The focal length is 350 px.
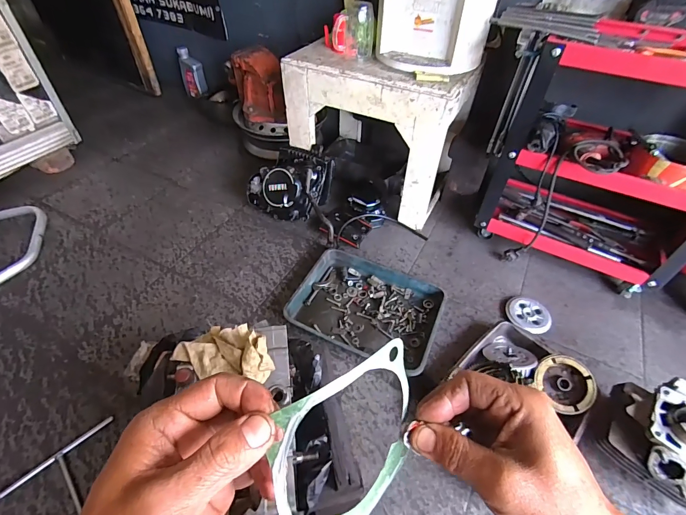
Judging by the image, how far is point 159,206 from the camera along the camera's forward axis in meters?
1.164

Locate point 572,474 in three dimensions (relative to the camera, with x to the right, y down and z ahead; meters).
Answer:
(0.134, 0.127, 0.206)

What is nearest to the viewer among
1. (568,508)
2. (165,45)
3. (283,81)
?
(568,508)

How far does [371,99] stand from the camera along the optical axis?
0.913 metres

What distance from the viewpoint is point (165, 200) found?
118.0 centimetres

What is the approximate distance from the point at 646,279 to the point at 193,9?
5.952 ft

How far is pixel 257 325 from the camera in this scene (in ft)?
2.860

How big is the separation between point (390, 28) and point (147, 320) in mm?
969

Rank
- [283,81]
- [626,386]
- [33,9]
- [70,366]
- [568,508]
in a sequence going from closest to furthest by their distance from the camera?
[568,508] → [626,386] → [70,366] → [283,81] → [33,9]

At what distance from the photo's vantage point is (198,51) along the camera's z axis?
1523 millimetres

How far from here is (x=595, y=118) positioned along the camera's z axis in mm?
980

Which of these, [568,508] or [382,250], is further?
[382,250]

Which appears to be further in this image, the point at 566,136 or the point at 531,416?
the point at 566,136

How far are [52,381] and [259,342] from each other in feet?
1.973

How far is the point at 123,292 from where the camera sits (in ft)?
3.057

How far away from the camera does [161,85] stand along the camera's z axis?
5.331 feet

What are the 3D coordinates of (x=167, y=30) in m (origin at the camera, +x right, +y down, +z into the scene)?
(-0.735, -0.952, 1.478)

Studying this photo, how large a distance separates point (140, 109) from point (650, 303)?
2013 millimetres

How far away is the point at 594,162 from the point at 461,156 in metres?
0.361

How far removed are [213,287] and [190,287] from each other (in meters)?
0.062

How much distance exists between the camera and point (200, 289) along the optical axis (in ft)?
3.091

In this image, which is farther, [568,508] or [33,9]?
[33,9]

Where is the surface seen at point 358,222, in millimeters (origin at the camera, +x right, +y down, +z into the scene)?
(47, -106, 1081)
